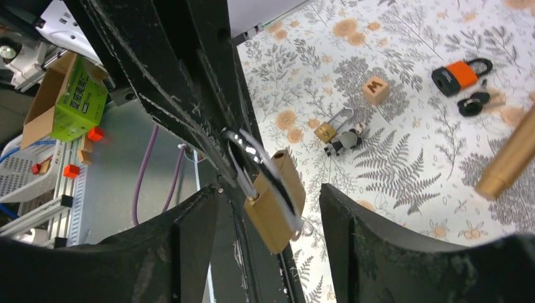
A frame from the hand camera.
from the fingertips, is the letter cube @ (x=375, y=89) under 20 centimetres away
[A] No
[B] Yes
A
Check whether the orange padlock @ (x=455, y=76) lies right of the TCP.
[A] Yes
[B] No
A
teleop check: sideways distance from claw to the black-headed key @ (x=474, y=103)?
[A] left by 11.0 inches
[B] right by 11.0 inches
B
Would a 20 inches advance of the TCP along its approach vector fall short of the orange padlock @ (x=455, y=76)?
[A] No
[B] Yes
A
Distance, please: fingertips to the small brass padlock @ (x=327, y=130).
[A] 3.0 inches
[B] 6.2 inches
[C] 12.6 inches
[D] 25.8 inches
C
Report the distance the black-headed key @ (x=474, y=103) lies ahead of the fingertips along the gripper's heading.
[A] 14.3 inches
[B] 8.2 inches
B
